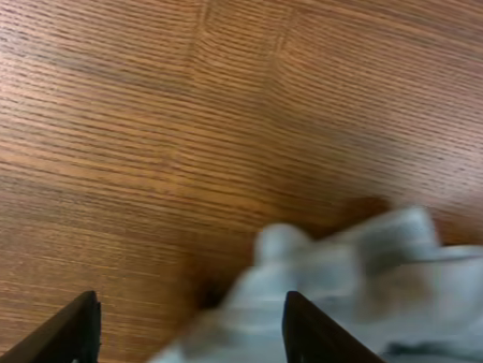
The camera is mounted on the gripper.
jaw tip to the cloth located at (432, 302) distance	6.0 in
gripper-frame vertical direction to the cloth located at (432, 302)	down
